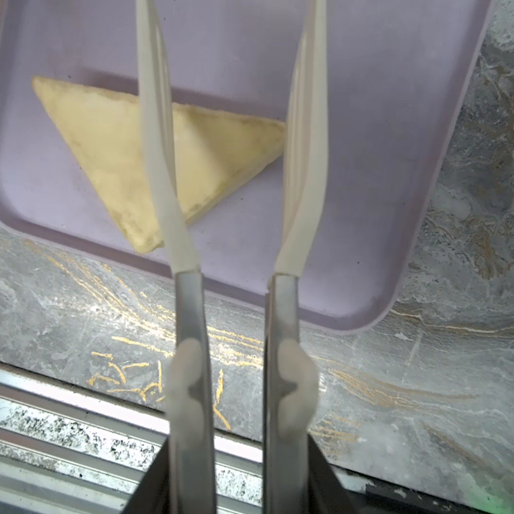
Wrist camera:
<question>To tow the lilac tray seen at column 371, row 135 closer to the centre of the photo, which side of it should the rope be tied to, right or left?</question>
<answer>left</answer>
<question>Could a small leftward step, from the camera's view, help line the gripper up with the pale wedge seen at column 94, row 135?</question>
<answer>yes</answer>
